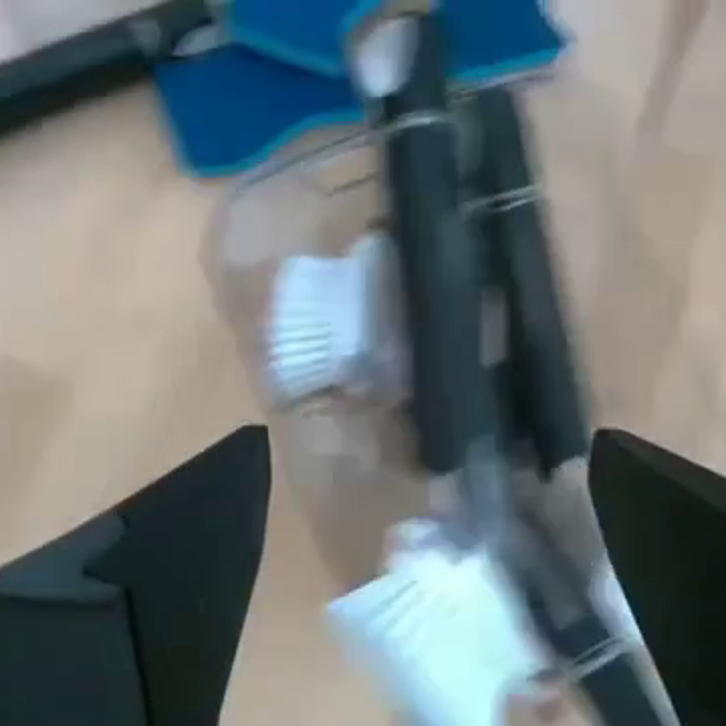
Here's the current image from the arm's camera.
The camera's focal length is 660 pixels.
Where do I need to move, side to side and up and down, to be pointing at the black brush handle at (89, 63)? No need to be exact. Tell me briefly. Roughly 15cm to the left and 8cm up.
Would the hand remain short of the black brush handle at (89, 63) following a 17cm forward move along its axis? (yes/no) Yes
